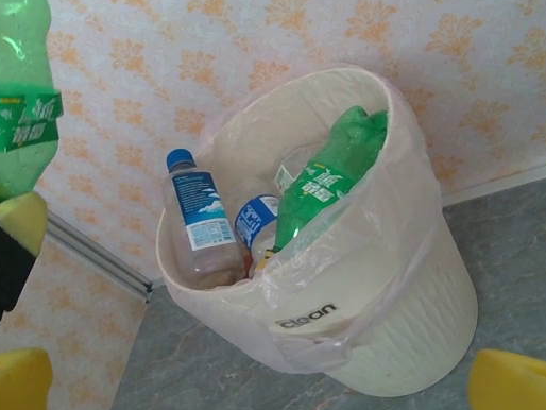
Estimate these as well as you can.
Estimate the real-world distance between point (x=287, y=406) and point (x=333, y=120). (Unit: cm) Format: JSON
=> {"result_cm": 38.1}
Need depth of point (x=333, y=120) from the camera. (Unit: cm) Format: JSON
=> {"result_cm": 47.9}
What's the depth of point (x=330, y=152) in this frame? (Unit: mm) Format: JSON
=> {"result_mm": 324}
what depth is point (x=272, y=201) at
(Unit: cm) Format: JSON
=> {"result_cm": 39.3}
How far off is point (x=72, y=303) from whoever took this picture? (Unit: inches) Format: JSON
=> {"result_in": 33.1}
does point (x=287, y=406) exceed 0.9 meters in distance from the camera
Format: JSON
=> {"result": false}
